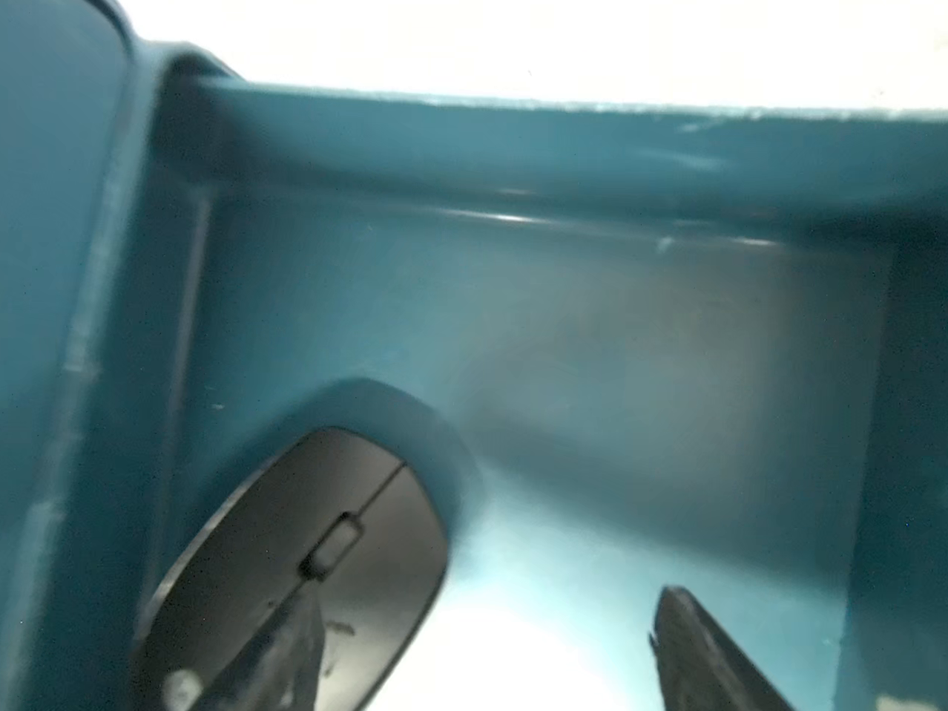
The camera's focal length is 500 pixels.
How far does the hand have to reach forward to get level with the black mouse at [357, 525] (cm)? 3.7 cm
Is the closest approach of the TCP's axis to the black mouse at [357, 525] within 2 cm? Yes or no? no
